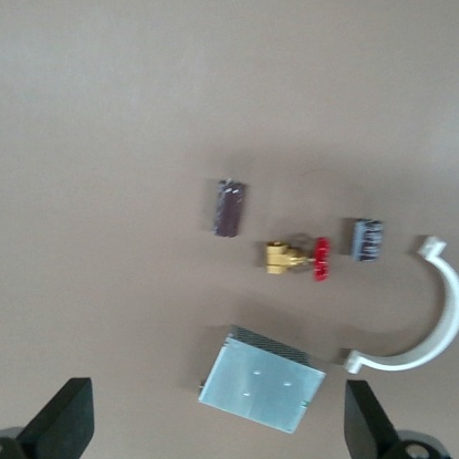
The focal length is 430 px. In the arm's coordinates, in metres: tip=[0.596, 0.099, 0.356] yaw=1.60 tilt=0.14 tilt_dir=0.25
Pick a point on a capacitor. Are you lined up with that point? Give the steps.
Capacitor: pixel (230, 208)
Where the gripper would land: (227, 229)
Gap right in the image ~ 0.004 m
Gap up in the image ~ 0.025 m
Image right, in the arm's axes = (cos(yaw), sin(yaw)) = (cos(1.60), sin(1.60)) = (-0.029, 1.000)
Image up, in the arm's axes = (-sin(yaw), cos(yaw)) = (-1.000, -0.029)
Move = gap right * image right + gap up * image up = 0.004 * (-0.029, 1.000) + 0.025 * (-1.000, -0.029) = (-0.025, 0.003) m
Target = tip + move = (0.596, 0.099) + (-0.025, 0.003) = (0.571, 0.102) m
Length of the move = sqrt((-0.025)**2 + 0.003**2) = 0.025 m
Lined up (within 0.02 m)? 0.025 >= 0.02, so no
